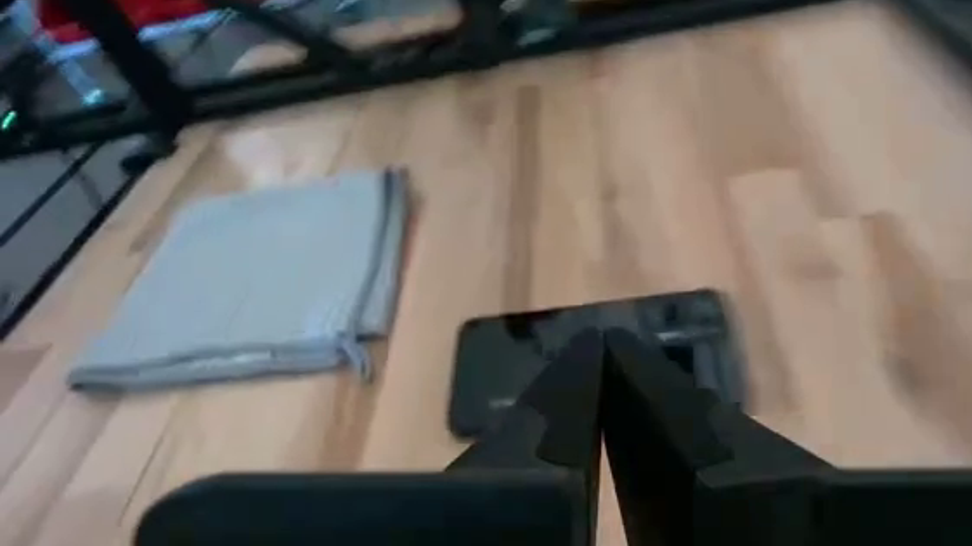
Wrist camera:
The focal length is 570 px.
fingertips—the microfiber cloth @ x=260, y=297 distance?
[1] 339 cm
[2] 156 cm
[3] 33 cm
[4] 72 cm

[3] 33 cm

